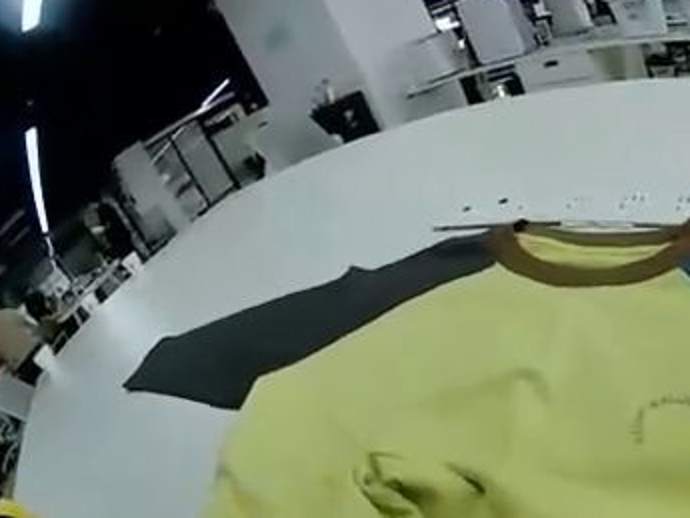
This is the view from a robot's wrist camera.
depth from camera for the spot at pixel (111, 327)
I need it in m. Number only.
0.934
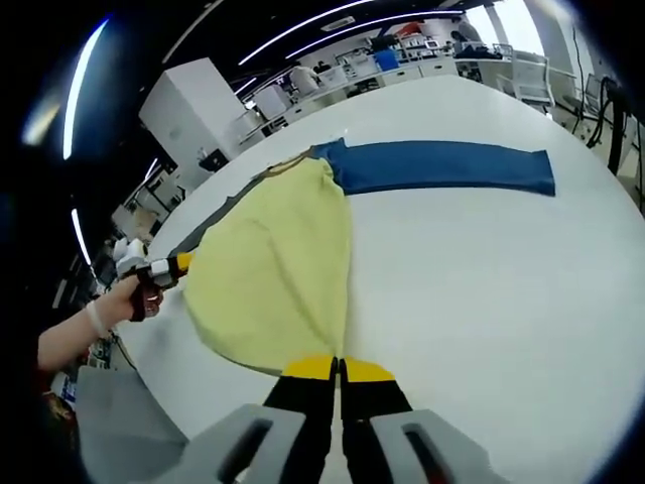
depth from camera for the spot at pixel (303, 112)
I need it in m. Number only.
1.953
